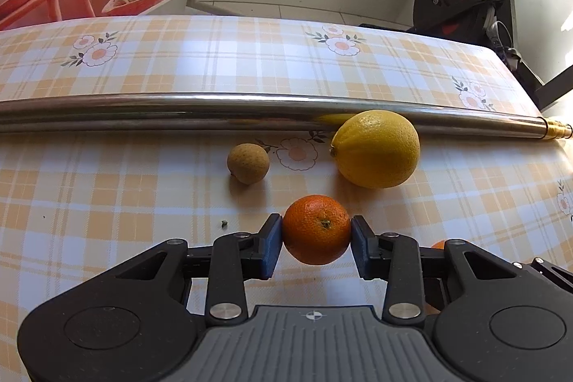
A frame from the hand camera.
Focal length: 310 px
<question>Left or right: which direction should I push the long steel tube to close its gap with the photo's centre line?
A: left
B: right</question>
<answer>B</answer>
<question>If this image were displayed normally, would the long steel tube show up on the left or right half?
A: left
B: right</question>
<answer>A</answer>
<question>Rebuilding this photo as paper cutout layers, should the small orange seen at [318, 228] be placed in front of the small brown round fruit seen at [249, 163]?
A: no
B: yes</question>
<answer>B</answer>
